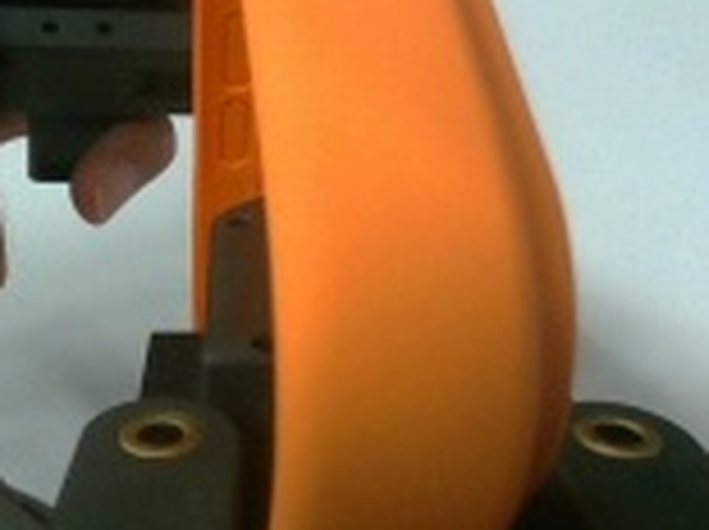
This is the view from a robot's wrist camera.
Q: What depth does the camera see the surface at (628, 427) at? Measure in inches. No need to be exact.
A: 3 inches, roughly.
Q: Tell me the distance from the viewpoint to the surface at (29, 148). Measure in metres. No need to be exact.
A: About 0.20 metres from the camera.
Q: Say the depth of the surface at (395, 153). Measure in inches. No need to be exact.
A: It's roughly 2 inches from the lens.
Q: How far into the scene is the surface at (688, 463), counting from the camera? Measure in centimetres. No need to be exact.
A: Close to 8 centimetres.
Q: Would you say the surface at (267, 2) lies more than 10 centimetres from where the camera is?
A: no
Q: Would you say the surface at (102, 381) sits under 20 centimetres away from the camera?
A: no
